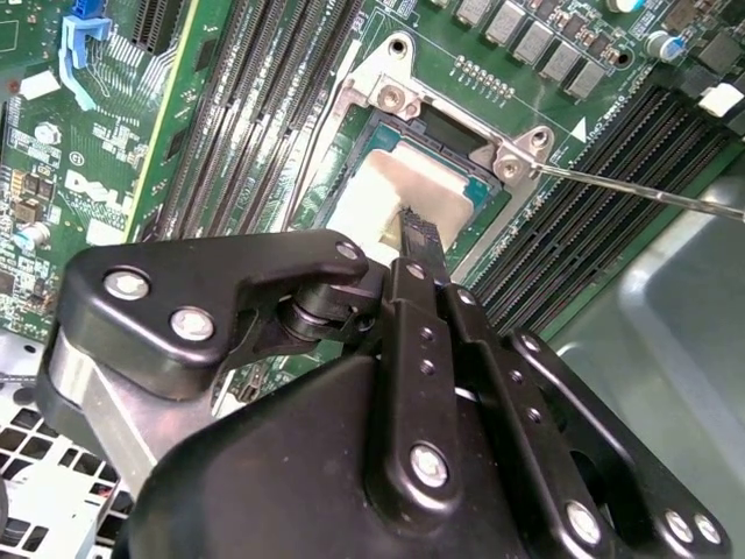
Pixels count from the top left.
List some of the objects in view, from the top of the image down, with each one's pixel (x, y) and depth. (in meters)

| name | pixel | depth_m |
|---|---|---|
| black memory slot | [293, 33] | 0.138 |
| black memory slot | [311, 43] | 0.140 |
| blue plastic clip | [72, 52] | 0.132 |
| black memory slot | [330, 55] | 0.142 |
| black memory slot | [234, 59] | 0.142 |
| green motherboard | [122, 120] | 0.156 |
| black memory slot | [655, 141] | 0.151 |
| black memory slot | [231, 184] | 0.165 |
| black memory slot | [190, 218] | 0.171 |

